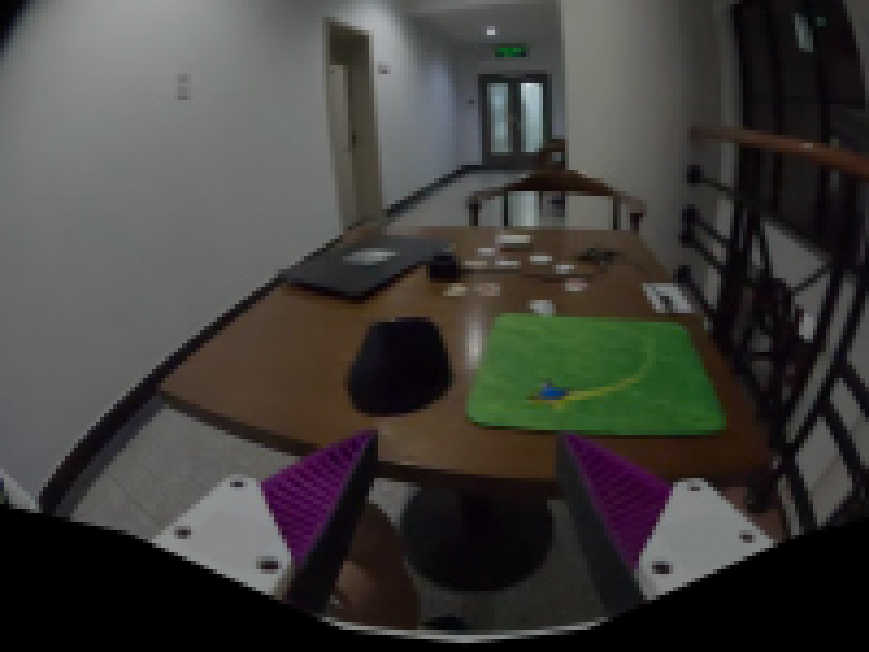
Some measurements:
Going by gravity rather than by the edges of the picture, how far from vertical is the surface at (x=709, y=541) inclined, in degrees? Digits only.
70
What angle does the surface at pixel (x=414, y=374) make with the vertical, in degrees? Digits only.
44
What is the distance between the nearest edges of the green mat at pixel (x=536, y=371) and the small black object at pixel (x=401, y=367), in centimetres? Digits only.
2.4
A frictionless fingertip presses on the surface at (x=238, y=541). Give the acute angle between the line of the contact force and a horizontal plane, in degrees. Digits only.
69
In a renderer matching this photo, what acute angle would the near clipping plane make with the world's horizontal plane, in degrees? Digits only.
61
